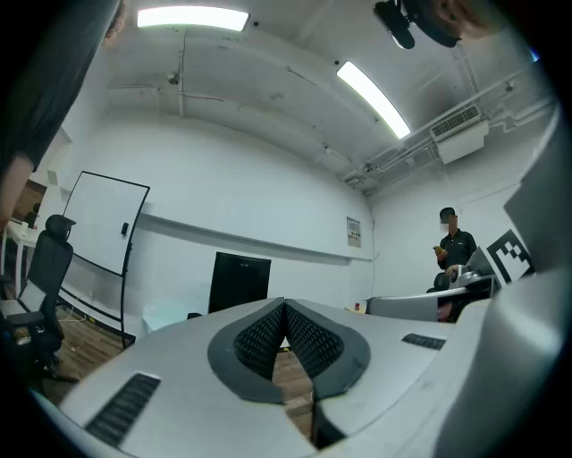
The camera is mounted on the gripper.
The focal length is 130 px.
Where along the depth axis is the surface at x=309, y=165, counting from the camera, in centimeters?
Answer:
226.1cm.
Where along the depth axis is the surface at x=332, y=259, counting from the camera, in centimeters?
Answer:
217.4cm.
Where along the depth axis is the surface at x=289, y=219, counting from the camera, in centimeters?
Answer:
180.5cm.
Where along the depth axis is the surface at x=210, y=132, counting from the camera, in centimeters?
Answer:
151.8cm.
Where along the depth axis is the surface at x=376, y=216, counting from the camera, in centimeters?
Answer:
279.1cm.
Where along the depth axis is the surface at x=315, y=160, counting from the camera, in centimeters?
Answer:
214.3cm.
